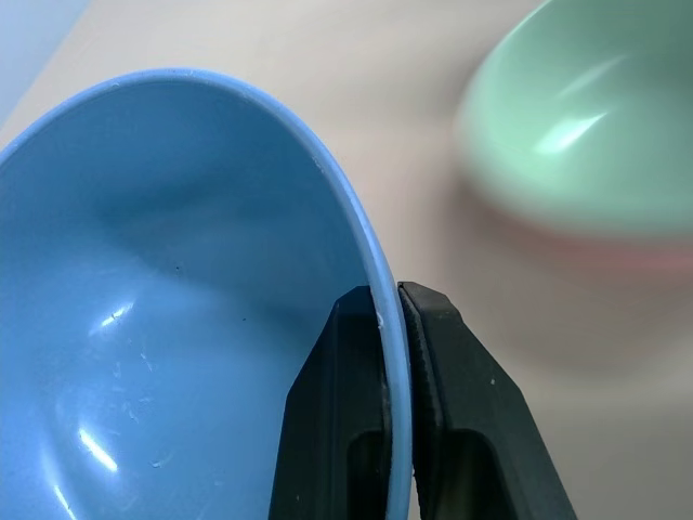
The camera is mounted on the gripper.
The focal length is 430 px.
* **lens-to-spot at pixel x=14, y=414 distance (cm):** 13.9
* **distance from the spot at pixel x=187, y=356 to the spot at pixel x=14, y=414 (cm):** 6.4
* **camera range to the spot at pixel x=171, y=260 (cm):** 14.0
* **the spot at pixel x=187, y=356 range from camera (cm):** 13.4
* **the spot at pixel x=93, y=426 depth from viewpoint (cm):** 14.0
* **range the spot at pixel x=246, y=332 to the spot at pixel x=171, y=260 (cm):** 3.8
